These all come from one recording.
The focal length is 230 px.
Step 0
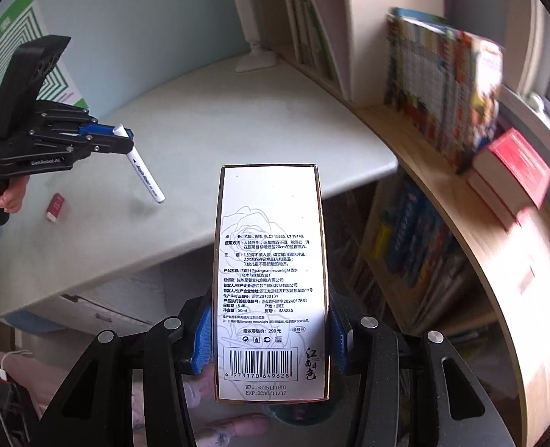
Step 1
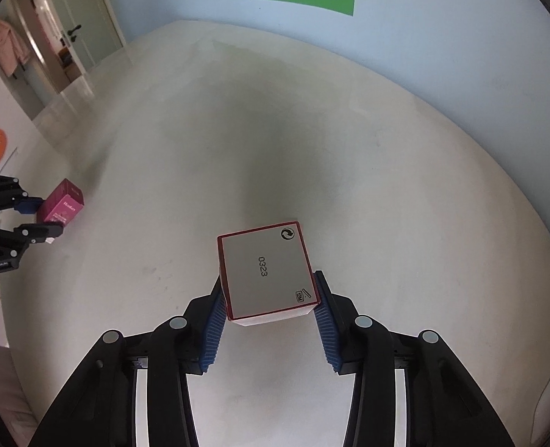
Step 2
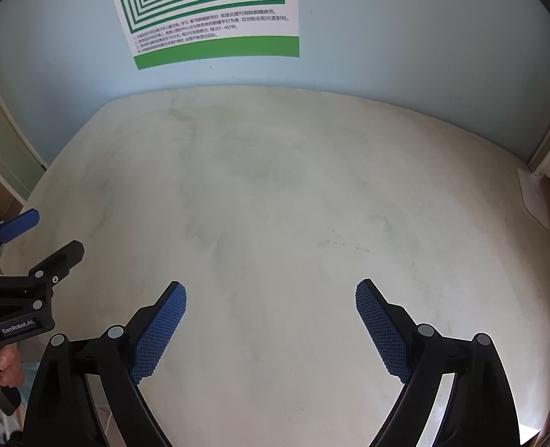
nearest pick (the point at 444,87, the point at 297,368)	the point at 297,368
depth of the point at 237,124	0.400m
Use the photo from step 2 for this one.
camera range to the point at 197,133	0.397m
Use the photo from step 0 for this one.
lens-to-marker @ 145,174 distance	0.232m
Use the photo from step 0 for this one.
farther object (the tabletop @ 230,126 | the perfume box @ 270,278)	the tabletop
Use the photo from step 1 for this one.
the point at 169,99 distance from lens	0.258m
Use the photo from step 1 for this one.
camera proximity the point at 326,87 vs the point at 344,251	the point at 344,251
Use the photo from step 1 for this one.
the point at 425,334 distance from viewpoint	0.062m
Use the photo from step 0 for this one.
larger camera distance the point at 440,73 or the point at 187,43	the point at 187,43
